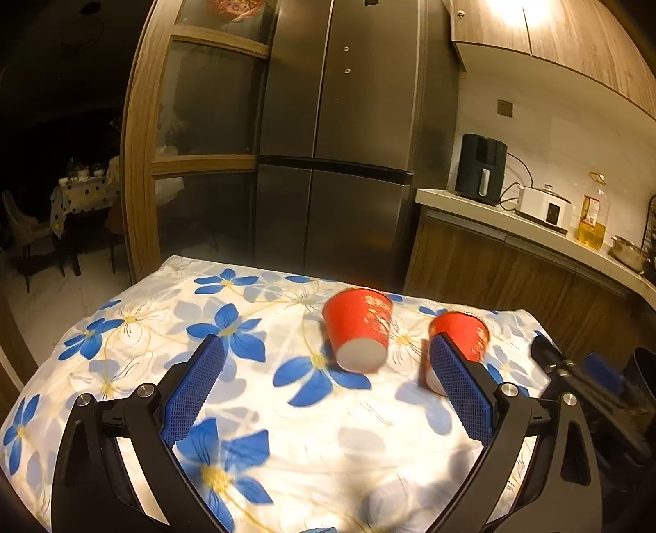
which of point (349, 103) and point (243, 183) does the camera see from farther away
Looks like point (243, 183).
Tell me the distance from the camera to point (150, 291). Use centimetres.
It's roughly 32.3 cm from the lens.
What's the distance to point (463, 73) from the camera position? Use centimetres.
Its depth is about 92.4 cm.
Does the gap between the lens and point (352, 399) exceed 52 cm?
No
